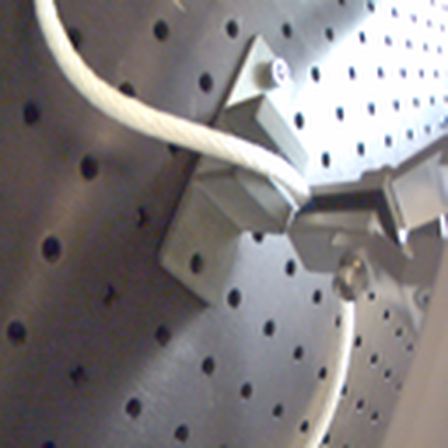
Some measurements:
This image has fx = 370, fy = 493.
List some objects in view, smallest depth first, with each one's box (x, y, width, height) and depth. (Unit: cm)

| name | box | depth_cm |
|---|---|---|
| white rope cable | [35, 0, 273, 206] | 11.4 |
| gray metal bracket | [161, 38, 147, 266] | 14.5 |
| metal bolt | [270, 56, 20, 32] | 15.9 |

